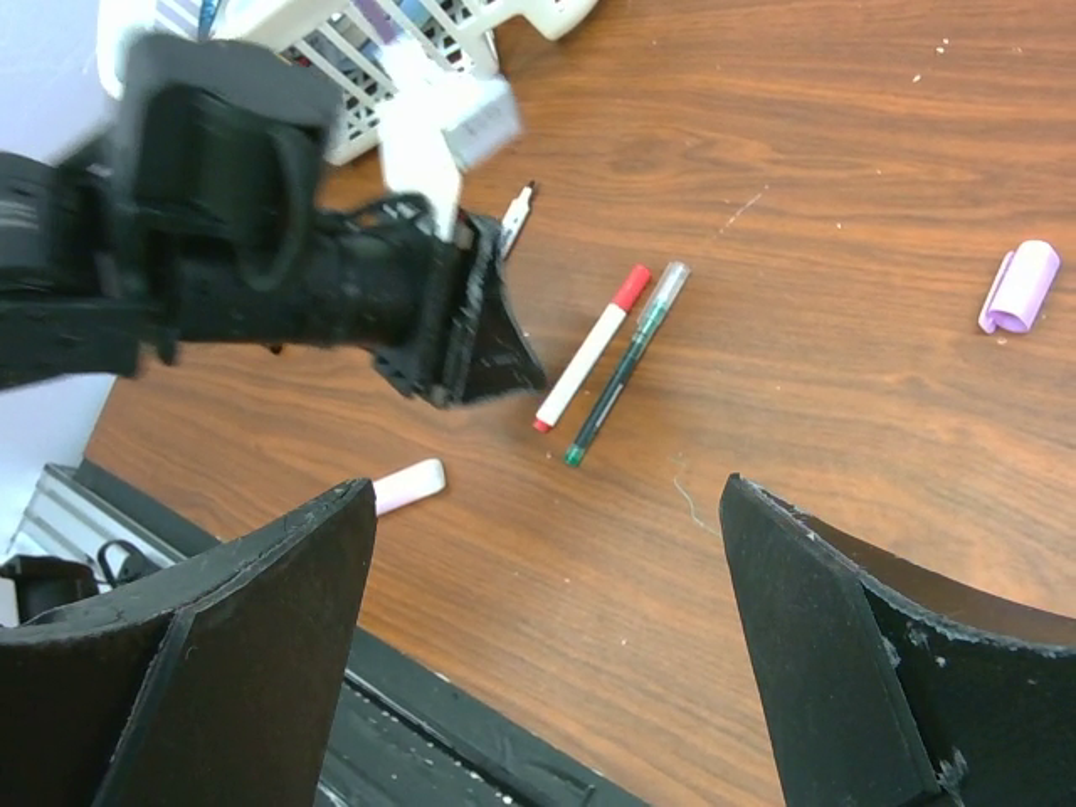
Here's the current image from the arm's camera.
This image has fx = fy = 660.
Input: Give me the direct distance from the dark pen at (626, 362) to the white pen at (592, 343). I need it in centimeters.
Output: 2.8 cm or so.
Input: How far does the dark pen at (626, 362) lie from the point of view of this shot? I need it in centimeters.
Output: The depth is 40.8 cm.
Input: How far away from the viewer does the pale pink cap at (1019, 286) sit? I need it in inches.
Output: It's 12.2 in away.
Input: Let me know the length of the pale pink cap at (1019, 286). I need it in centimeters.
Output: It comes to about 4.4 cm.
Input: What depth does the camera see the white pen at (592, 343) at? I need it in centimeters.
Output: Maybe 42.2 cm.
